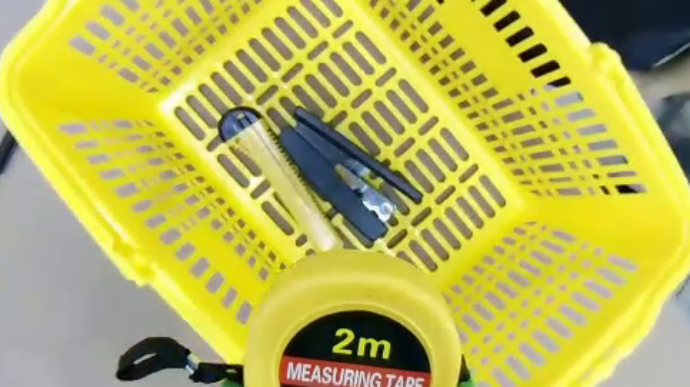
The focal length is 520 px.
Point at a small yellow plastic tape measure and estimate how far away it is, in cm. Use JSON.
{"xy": [352, 364], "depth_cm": 11.9}
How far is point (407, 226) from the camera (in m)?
0.432
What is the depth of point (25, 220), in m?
0.409
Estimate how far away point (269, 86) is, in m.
0.407
